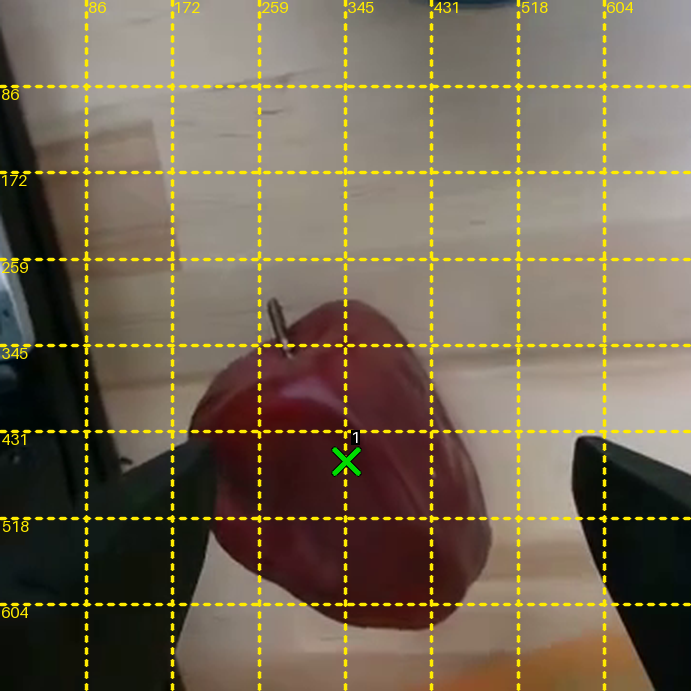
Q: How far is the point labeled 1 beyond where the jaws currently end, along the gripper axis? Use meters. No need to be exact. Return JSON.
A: {"result_m": 0.02}
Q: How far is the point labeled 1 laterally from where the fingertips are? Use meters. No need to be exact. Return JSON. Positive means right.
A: {"right_m": -0.01}
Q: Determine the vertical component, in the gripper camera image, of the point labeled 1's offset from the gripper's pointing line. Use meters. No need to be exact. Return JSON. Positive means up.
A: {"up_m": -0.01}
